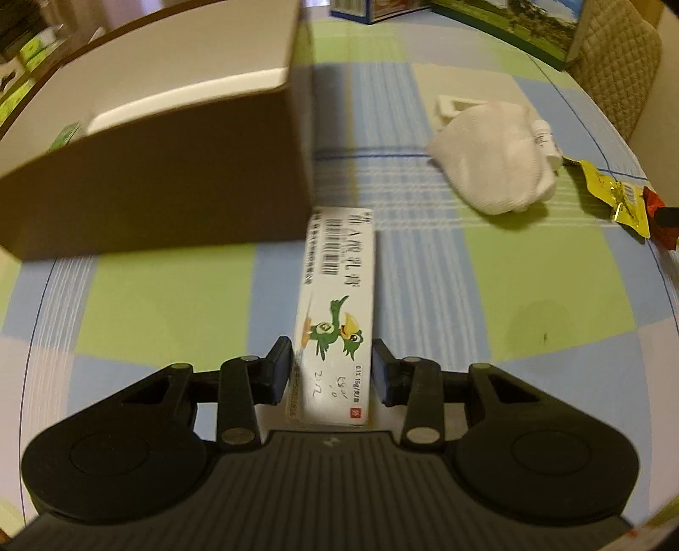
From the viewpoint of this photo, point x=281, y=193 is 6.6 in away.
Seen from the camera, point x=565, y=374 lies at a depth of 6.2 in.
By my estimate, point x=301, y=318 is 5.9 in from the camera.
Comparing point x=409, y=204 and point x=421, y=377, the smaller distance from the camera belongs to point x=421, y=377.
The camera is separated from point x=404, y=28 by 15.2 in.
